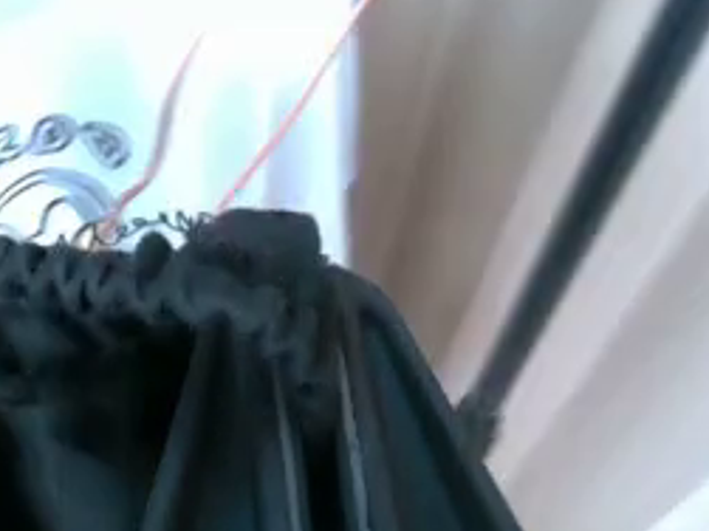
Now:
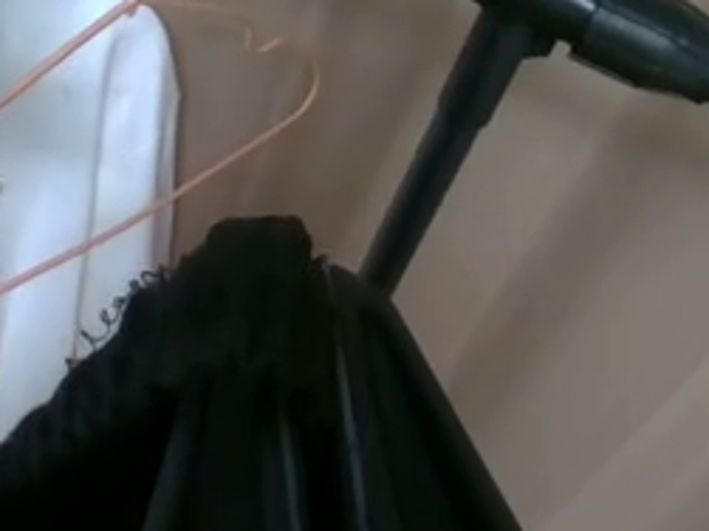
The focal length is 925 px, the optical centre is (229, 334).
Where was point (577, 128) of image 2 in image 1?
out of view
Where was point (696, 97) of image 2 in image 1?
out of view
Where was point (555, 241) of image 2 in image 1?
out of view
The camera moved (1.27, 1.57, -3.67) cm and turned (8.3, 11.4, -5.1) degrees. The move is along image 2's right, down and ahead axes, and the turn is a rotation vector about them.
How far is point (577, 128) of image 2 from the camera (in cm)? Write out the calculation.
Same point in image 1: out of view, so can't triangulate
Depth ≈ 56.4 cm
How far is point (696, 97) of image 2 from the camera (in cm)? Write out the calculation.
Same point in image 1: out of view, so can't triangulate
Depth ≈ 31.7 cm
